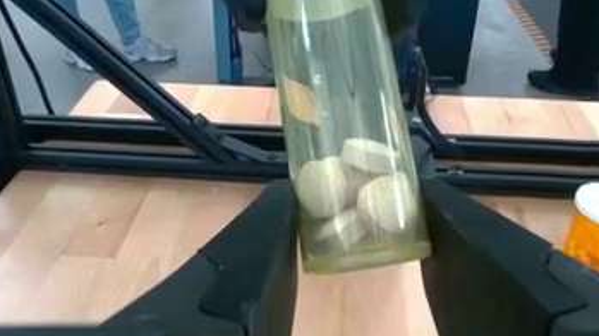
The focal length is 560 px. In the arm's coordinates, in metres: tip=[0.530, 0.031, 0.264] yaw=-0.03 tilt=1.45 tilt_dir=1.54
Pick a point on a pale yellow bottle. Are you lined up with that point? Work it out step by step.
Pale yellow bottle: pixel (344, 124)
Spot straight below the gripper: (369, 202)
Gap right in the image ≈ -0.006 m
Gap up in the image ≈ -0.001 m
Image right, in the arm's axes = (cos(yaw), sin(yaw)) = (cos(-0.03), sin(-0.03)) = (1.000, -0.030)
Image up, in the arm's axes = (-sin(yaw), cos(yaw)) = (0.030, 1.000)
Move = gap right · image right + gap up · image up = -0.006 · (1.000, -0.030) + (-0.001) · (0.030, 1.000) = (-0.006, -0.001) m
Goal = tip + move = (0.530, 0.031) + (-0.006, -0.001) = (0.524, 0.030) m
Length of the move = √((-0.006)² + (-0.001)²) = 0.006 m
Lined up (within 0.02 m)? 0.006 < 0.02, so yes
